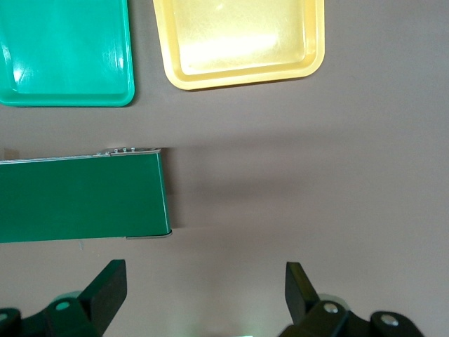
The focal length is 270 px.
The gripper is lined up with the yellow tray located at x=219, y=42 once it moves 0.2 cm to the right and 24.1 cm up.
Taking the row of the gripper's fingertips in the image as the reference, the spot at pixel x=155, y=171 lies above it.
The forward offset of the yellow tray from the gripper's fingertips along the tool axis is 32.9 cm.
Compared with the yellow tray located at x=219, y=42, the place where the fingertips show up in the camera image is lower.
